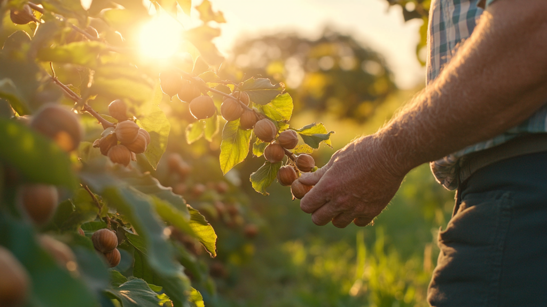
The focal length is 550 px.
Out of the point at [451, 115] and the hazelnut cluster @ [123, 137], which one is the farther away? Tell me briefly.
The point at [451, 115], it's more distant.
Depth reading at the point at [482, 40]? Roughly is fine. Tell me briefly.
It's about 16 inches away.
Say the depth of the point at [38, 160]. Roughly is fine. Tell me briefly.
The depth is 10 inches.
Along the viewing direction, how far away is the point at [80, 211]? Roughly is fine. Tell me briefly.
It's roughly 13 inches from the lens.
